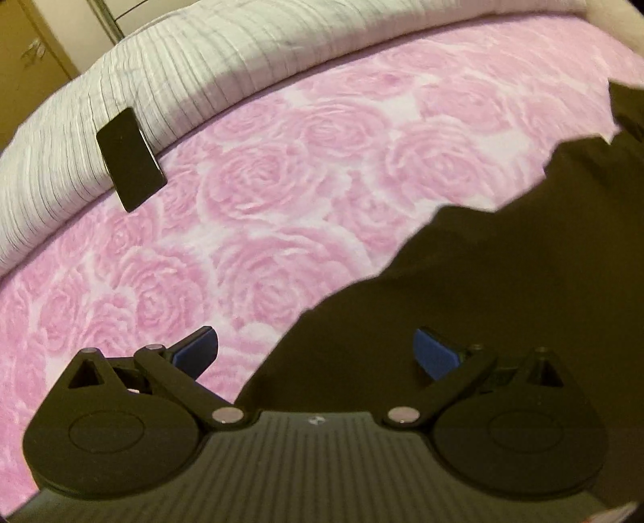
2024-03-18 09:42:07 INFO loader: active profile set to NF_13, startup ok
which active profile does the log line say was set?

the active profile was set to NF_13.

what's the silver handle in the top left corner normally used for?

opening the door

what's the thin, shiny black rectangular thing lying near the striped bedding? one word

phone

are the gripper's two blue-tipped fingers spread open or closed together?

they're spread open with a gap between them.

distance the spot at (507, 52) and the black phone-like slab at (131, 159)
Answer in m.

Around 0.648 m, point to point.

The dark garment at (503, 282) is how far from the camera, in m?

0.190 m.

